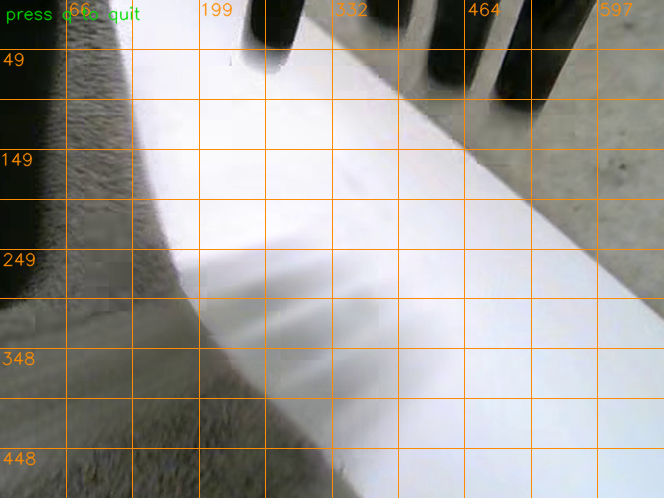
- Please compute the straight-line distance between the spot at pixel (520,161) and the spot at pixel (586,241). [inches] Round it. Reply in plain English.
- My estimate is 4 inches.
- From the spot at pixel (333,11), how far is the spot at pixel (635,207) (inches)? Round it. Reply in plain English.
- Roughly 15 inches in a straight line.
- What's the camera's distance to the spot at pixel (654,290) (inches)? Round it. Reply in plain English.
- Around 22 inches.
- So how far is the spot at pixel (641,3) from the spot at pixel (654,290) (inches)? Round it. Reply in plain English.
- approx 10 inches
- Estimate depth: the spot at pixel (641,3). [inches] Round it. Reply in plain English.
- Looks like 20 inches.
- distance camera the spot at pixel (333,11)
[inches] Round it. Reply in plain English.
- It's about 27 inches away.
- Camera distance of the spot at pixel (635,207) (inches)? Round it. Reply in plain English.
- I'd estimate 22 inches.
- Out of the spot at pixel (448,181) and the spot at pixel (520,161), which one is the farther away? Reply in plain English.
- My answer is the spot at pixel (520,161).
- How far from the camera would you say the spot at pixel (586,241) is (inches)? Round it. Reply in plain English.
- Looks like 23 inches.
